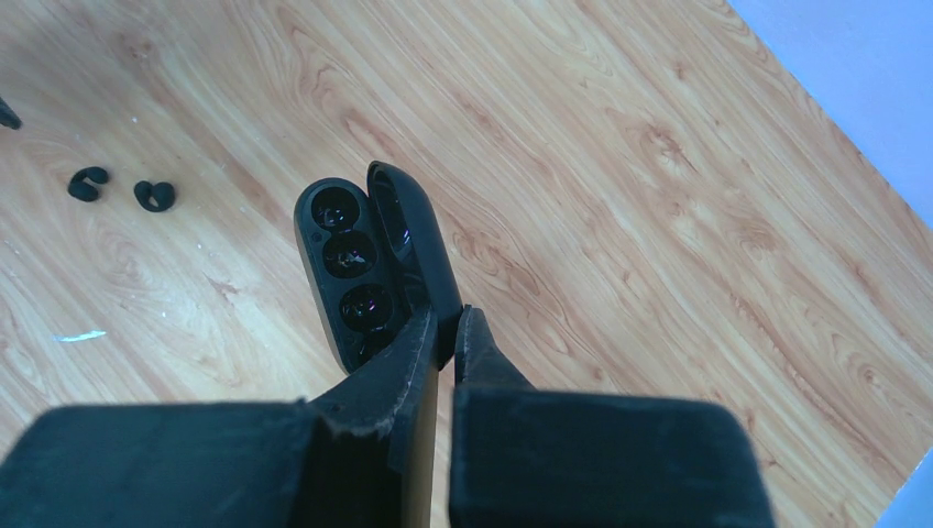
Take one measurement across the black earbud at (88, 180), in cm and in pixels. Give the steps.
Physical size ≈ 2.5 cm
Edge pixels: (78, 198), (96, 167)
Apparent size = √((96 - 78)² + (198 - 167)²) = 36 px
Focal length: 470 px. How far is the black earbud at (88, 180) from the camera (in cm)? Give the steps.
Depth = focal length · physical size / apparent size = 470 · 2.5 / 36 = 32.6 cm
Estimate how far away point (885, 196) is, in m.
0.442
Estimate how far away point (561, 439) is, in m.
0.032
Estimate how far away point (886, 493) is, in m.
0.407
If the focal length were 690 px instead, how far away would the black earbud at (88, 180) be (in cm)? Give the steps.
Depth = focal length · physical size / apparent size = 690 · 2.5 / 36 = 47.9 cm
